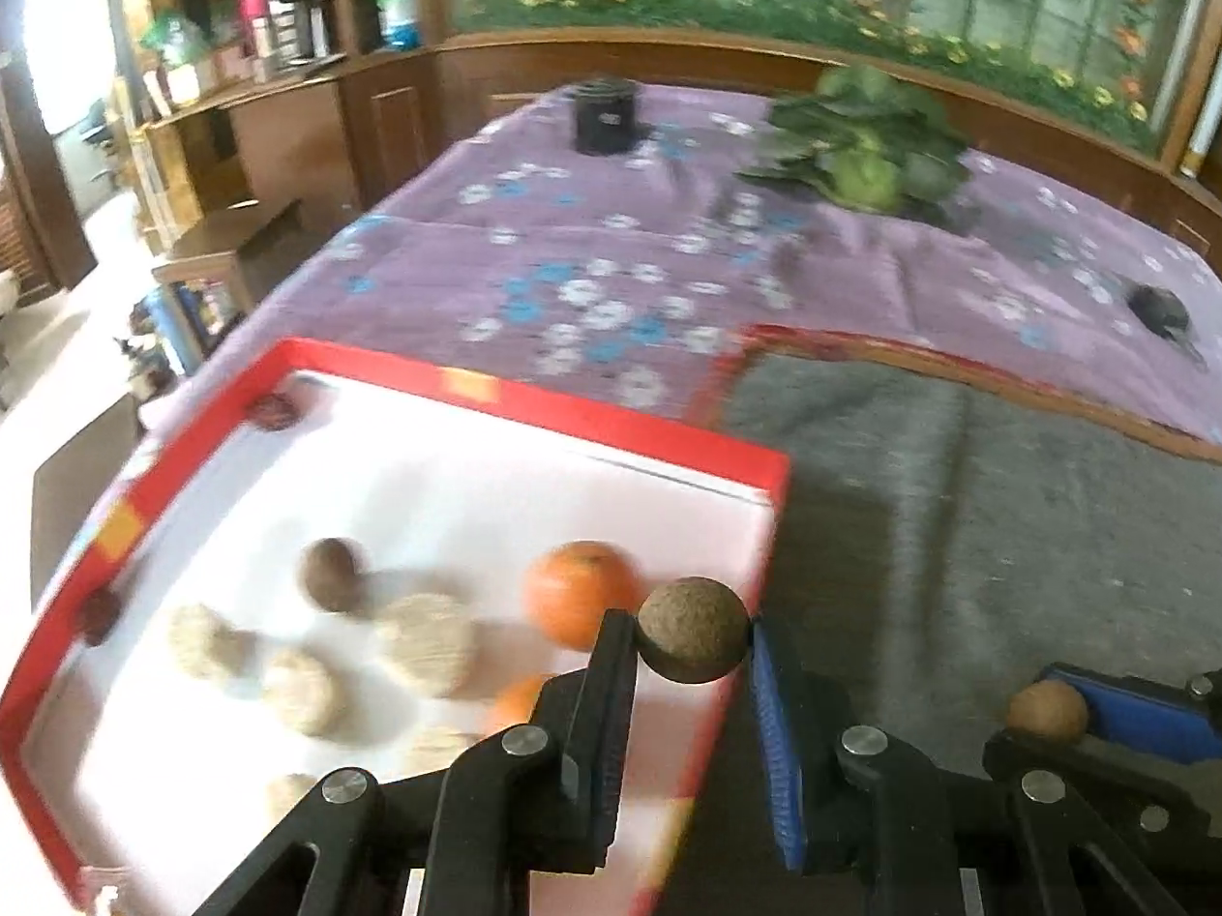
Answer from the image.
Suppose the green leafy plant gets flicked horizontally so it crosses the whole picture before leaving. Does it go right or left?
Left
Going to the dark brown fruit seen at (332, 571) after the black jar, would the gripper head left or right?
Left
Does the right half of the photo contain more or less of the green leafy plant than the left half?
More
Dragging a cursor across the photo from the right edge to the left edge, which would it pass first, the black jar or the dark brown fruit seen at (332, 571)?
The black jar
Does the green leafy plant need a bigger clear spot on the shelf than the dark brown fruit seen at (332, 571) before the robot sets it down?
Yes
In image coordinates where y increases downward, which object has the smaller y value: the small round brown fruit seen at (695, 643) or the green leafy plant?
The green leafy plant
